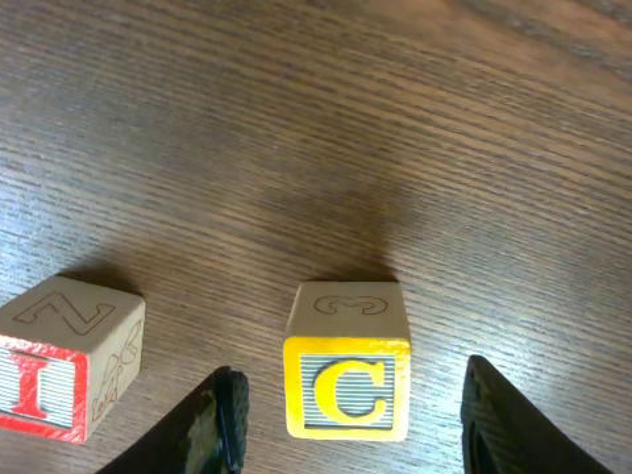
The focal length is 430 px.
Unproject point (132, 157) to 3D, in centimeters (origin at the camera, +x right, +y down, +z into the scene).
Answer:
(-5.1, -2.2, 12.1)

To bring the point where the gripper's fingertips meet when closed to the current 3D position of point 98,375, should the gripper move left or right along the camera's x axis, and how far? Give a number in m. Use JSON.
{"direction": "left", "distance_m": 0.061}

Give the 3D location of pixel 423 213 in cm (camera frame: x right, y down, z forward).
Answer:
(3.0, -0.6, 11.7)

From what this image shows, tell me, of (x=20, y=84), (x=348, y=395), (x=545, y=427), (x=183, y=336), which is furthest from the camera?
(x=183, y=336)

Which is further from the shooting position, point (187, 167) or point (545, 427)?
point (187, 167)

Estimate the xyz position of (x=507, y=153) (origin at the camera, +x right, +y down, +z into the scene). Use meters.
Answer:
(0.050, -0.022, 0.110)

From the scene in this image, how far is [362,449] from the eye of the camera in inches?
5.75

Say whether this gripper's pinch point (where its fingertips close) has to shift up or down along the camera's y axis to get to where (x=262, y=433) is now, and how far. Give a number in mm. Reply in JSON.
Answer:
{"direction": "down", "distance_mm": 34}

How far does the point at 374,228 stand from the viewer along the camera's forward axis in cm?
12.0

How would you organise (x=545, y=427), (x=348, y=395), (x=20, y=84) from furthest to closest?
(x=20, y=84) > (x=348, y=395) > (x=545, y=427)

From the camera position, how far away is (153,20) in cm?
10.9

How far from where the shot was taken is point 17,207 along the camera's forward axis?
0.130m

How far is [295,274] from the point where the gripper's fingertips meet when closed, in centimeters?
4.1

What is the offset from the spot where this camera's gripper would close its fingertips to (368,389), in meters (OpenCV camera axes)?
(0.008, 0.001, 0.002)

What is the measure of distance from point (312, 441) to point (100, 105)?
124 millimetres

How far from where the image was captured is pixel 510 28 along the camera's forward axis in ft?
0.330

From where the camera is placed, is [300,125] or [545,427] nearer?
[545,427]

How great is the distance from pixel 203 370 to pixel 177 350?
1.1cm

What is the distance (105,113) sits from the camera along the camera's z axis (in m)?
0.118

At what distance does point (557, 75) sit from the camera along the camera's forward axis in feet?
0.336

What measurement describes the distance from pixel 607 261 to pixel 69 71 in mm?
156

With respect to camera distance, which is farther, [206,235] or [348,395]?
[206,235]

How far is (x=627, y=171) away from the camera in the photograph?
0.108 m

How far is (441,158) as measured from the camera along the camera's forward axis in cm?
11.2

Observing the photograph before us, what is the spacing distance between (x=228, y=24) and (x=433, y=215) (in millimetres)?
73

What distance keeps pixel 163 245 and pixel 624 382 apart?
5.83 inches

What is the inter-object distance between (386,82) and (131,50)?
66mm
